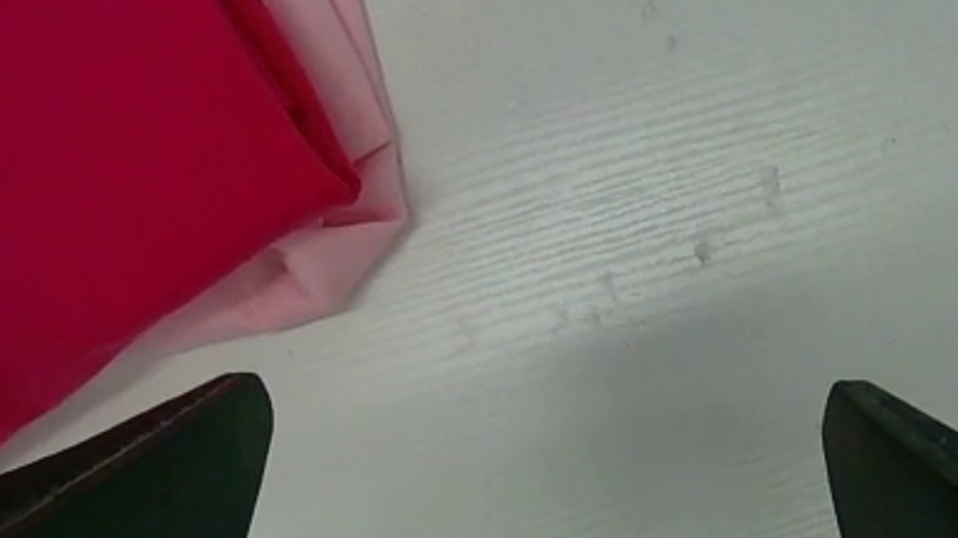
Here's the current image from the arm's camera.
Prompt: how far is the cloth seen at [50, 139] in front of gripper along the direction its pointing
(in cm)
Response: 13.2 centimetres

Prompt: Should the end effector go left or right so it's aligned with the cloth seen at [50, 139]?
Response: left

